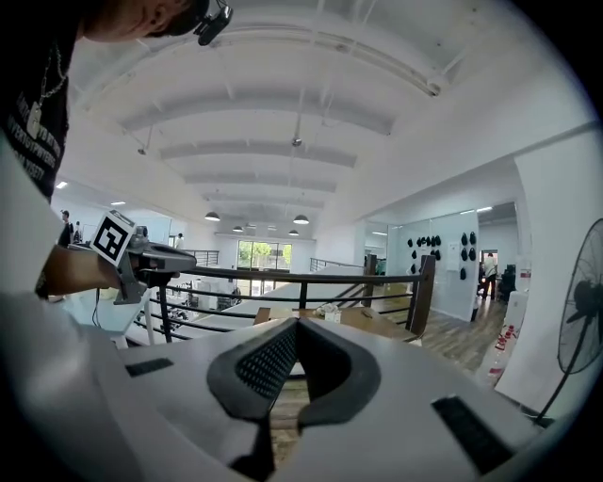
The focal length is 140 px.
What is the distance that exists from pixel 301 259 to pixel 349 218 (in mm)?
3357

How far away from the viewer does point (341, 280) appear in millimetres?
1275

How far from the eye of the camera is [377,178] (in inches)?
101.19

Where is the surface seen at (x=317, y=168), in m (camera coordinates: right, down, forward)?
(0.468, -2.352, 3.982)

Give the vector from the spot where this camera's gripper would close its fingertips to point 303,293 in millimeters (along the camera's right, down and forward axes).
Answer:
(28, 368, 1140)

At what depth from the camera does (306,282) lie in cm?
124.3

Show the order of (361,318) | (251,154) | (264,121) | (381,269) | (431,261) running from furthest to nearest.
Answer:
(381,269) > (251,154) > (264,121) > (431,261) > (361,318)

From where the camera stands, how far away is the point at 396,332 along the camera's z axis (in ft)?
2.40

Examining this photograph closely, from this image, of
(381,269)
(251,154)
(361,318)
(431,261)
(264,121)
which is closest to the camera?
(361,318)

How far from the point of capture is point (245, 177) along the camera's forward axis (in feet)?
14.62

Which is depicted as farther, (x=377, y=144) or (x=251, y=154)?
(x=251, y=154)

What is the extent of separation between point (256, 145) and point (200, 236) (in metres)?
4.67

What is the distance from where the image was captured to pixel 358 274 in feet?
9.68

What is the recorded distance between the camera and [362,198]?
318.4 centimetres

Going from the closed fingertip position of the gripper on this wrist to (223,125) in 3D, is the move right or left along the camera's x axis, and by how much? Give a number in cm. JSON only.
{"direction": "left", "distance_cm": 168.9}

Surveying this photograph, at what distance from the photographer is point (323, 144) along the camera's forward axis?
2.97m

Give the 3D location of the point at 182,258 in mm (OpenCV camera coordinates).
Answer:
(-222, 22, 220)

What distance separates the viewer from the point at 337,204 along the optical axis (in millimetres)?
4711

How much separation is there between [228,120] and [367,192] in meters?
3.43

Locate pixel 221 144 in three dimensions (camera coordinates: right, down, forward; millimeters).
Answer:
(-2046, -2630, 2920)

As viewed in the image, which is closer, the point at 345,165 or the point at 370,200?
the point at 370,200

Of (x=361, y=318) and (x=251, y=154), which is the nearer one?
(x=361, y=318)

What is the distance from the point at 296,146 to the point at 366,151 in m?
1.98

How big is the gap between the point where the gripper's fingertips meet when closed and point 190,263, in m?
0.24

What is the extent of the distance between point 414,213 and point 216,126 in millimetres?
5430

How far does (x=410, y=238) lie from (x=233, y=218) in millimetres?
7007

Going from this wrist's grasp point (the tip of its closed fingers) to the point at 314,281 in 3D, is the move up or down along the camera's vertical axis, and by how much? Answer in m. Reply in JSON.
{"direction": "down", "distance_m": 0.263}
